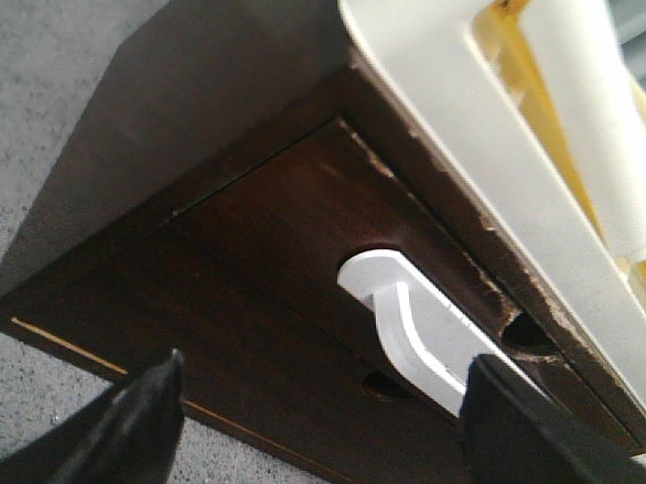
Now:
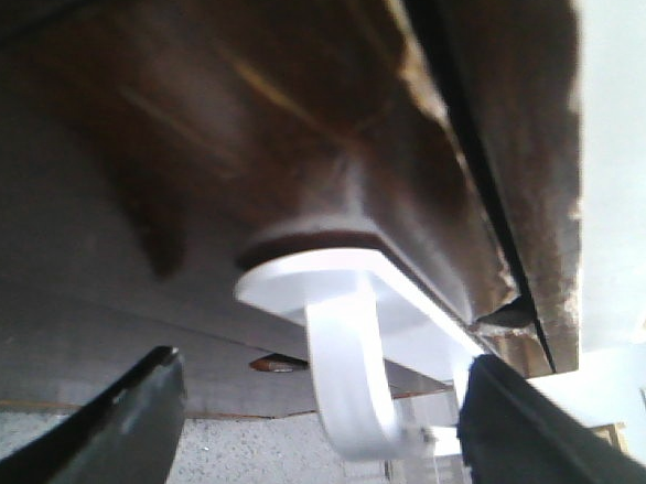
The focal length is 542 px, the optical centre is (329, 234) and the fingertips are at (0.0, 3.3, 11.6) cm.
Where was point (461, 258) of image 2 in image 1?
[446, 260]
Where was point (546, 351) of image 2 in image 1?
[594, 392]
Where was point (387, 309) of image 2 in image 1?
[420, 299]
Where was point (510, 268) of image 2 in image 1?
[488, 275]
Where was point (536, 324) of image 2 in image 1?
[557, 349]
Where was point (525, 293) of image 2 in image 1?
[516, 303]
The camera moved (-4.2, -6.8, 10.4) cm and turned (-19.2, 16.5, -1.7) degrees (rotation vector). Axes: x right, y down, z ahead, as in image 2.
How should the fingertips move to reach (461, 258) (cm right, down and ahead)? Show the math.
In image 1: (446, 260)
Lens distortion: small
With the camera's turn undone = (446, 260) rotated by (19.2, -16.5, 1.7) degrees = (290, 75)
Shift in y = 75 - 258 = -183 px
Pixels from centre = 75 - 234 = -159 px
Depth = (focal length * move down - pixels from centre * move ahead) / shift = (542 * (-6.8) - (-159) * 10.4) / (-183) = (-3685.6 - (-1653.6)) / (-183) = -2032 / (-183) = 11.1 cm
Right of the camera = (x - centre x) * depth / focal length = (461 - 329) * 11.1 / 542 = 2.7 cm
Down from the camera = (y - centre y) * depth / focal length = (258 - 234) * 11.1 / 542 = 0.5 cm
From the fingertips = (right, down, depth) - fingertips = (2.7, 0.5, 11.1) - (0.0, 3.3, 11.6) = (2.7, -2.8, -0.5) cm
Between the fingers? no
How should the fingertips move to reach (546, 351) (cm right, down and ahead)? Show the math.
In image 1: (594, 392)
Lens distortion: small
With the camera's turn undone = (594, 392) rotated by (19.2, -16.5, 1.7) degrees = (411, 204)
Shift in y = 204 - 351 = -147 px
Pixels from centre = 204 - 234 = -30 px
Depth = (focal length * move down - pixels from centre * move ahead) / shift = (542 * (-6.8) - (-30) * 10.4) / (-147) = (-3685.6 - (-312)) / (-147) = -3373.6 / (-147) = 22.9 cm
Right of the camera = (x - centre x) * depth / focal length = (546 - 329) * 22.9 / 542 = 9.2 cm
Down from the camera = (y - centre y) * depth / focal length = (351 - 234) * 22.9 / 542 = 4.9 cm
From the fingertips = (right, down, depth) - fingertips = (9.2, 4.9, 22.9) - (0.0, 3.3, 11.6) = (9.2, 1.6, 11.3) cm
Between the fingers? no
